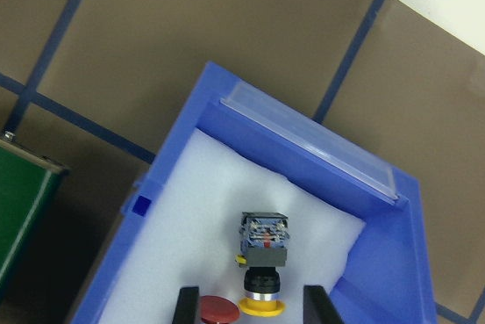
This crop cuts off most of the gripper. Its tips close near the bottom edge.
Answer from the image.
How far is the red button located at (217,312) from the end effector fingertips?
Approximately 18 centimeters.
